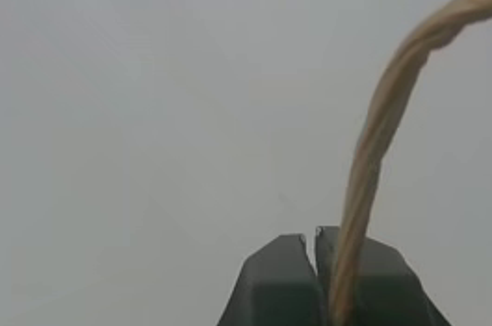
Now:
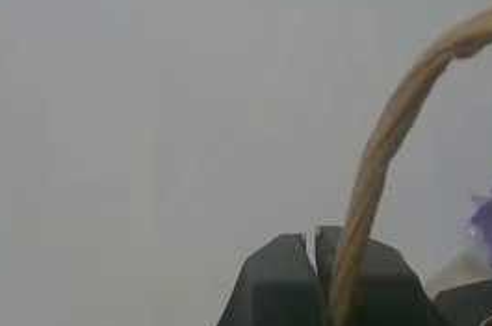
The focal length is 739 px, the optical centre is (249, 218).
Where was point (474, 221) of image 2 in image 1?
out of view
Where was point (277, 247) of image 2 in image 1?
on the gripper
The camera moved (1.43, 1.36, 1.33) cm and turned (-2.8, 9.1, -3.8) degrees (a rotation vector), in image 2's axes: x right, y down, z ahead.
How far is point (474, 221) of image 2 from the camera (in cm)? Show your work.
Same point in image 1: out of view, so can't triangulate
Estimated depth: about 71.6 cm
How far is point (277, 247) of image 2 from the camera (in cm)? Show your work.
Same point in image 1: it moves with the camera, so can't triangulate
Estimated depth: about 8.3 cm
